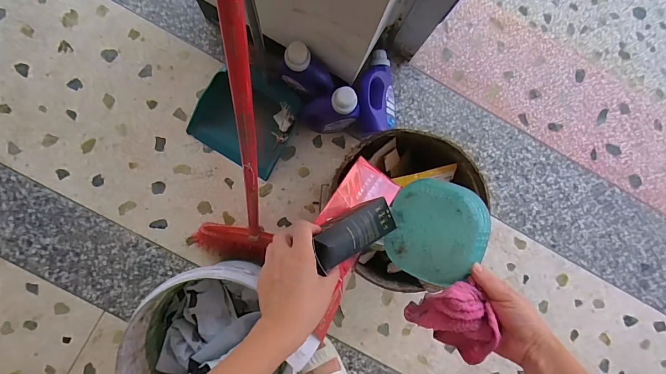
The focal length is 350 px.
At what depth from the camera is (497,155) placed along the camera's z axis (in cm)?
101.3

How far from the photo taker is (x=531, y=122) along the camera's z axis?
1028 millimetres

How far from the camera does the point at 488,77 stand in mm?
1022

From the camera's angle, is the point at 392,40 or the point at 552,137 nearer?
the point at 392,40

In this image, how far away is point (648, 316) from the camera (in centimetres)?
104.2

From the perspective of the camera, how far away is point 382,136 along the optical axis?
2.108 ft

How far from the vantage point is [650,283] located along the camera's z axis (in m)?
1.063

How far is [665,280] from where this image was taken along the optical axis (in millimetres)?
1071

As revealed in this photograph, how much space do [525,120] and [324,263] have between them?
89.1 cm

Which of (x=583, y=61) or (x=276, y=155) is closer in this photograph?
(x=276, y=155)

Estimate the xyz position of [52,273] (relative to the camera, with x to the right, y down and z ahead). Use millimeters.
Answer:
(-694, 213, 876)

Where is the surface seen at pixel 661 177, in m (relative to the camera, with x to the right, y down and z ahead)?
(0.990, -0.029, 1.067)

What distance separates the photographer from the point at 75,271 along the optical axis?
879 millimetres

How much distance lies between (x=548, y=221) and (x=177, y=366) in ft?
3.317

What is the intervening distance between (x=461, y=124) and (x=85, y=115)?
1.004 metres

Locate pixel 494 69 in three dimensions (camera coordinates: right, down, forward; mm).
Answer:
(468, -341, 1026)

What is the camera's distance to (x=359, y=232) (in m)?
0.447

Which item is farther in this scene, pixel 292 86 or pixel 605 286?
pixel 605 286

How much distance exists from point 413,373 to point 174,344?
625 mm

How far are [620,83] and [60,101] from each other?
5.170 ft

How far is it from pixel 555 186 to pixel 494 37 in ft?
1.539
